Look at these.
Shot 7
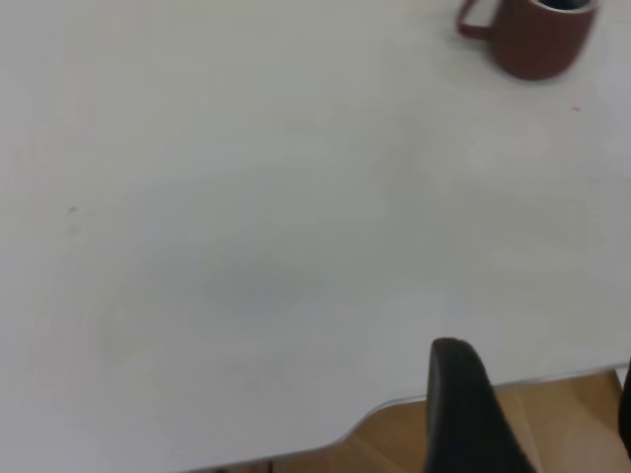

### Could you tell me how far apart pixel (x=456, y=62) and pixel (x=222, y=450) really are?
about 16.6 inches

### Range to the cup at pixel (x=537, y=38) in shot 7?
about 21.6 inches

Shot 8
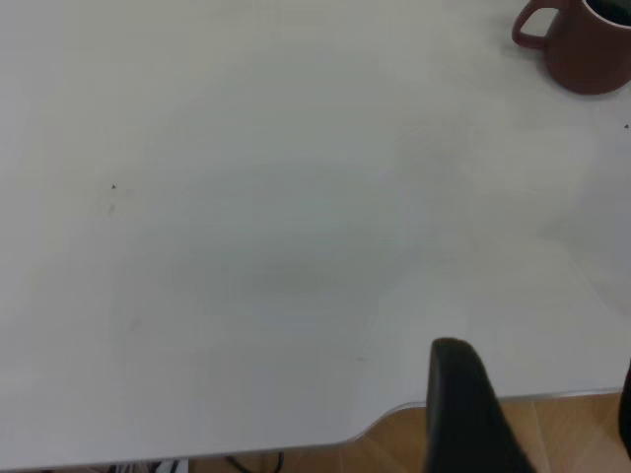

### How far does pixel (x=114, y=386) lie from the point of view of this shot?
about 18.3 inches

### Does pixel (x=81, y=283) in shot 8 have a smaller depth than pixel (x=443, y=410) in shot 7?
no

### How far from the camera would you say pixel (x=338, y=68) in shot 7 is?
about 23.6 inches

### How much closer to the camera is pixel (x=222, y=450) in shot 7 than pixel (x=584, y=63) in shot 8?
4.2 inches

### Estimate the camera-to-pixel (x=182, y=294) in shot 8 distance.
about 19.6 inches

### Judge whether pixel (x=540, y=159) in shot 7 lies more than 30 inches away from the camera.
no

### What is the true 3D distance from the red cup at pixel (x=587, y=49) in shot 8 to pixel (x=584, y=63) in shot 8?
about 0.6 inches

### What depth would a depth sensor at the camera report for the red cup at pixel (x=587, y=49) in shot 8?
about 21.3 inches

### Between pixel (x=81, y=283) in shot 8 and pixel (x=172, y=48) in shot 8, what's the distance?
about 10.0 inches

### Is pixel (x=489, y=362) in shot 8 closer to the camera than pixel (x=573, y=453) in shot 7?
yes

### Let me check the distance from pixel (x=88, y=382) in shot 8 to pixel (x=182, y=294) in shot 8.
about 3.8 inches

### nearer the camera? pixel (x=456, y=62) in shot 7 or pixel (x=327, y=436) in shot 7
pixel (x=327, y=436) in shot 7

